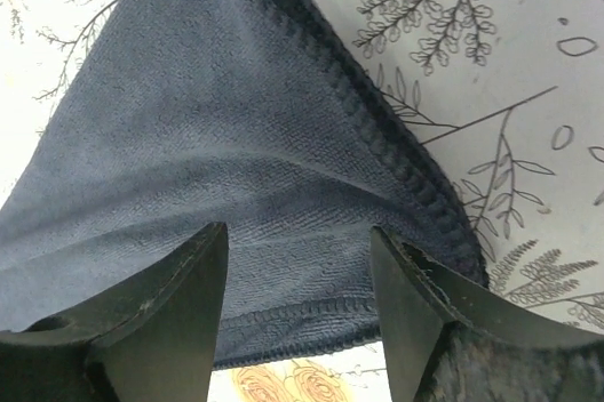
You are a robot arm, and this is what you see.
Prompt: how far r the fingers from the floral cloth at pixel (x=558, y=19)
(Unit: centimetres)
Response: The gap is 8.7 centimeters.

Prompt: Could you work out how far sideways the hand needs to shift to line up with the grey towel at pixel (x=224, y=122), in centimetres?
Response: Best guess: 2.5 centimeters to the left.

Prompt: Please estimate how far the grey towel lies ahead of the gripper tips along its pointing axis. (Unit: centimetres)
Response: That'd be 3.6 centimeters.

